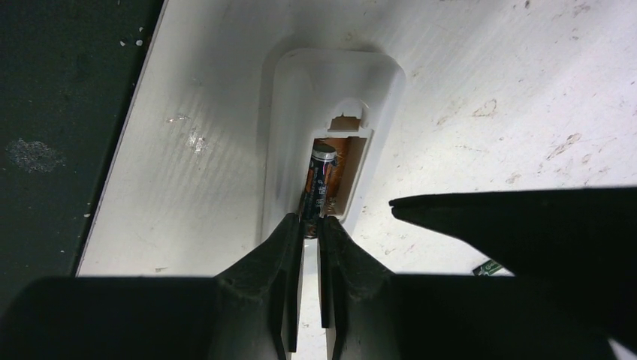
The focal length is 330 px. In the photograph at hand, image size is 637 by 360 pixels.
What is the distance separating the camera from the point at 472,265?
0.288 m

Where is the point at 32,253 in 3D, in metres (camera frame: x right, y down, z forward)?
(-0.134, 0.035, 0.153)

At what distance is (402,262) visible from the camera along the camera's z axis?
25.0 cm

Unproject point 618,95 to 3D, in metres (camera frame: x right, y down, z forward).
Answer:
(0.170, -0.047, 0.181)

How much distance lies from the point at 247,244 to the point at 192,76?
0.103 metres

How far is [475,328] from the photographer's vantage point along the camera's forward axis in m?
0.031

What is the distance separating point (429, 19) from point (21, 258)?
20.9cm

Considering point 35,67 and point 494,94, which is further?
point 494,94

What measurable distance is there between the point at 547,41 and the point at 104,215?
21.5cm

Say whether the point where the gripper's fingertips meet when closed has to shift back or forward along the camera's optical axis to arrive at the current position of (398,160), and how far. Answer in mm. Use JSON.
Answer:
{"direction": "forward", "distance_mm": 23}

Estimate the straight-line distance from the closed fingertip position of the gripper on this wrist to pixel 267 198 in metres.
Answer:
0.023

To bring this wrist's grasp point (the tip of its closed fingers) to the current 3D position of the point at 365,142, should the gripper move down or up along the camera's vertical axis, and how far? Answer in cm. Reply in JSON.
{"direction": "up", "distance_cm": 3.4}

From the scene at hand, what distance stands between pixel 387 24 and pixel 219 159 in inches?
3.44

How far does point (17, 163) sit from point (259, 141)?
9.0 cm

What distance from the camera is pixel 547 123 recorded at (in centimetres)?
18.3

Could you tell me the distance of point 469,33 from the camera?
132 mm

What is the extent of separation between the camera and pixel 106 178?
0.136 metres

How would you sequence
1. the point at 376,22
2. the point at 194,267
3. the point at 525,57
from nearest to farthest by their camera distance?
the point at 376,22
the point at 525,57
the point at 194,267

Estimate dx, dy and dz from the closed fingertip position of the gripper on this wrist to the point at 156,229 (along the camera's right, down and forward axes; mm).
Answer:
(-77, 7, 13)

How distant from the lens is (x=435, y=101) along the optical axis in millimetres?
151

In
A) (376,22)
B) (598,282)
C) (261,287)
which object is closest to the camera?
(598,282)

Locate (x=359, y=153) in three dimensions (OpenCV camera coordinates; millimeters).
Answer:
(19, -11, 141)

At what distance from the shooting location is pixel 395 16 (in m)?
0.120

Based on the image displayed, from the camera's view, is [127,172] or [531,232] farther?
[127,172]

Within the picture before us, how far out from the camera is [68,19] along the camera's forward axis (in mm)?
95

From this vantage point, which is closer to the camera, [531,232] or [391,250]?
[531,232]

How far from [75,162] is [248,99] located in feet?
0.238
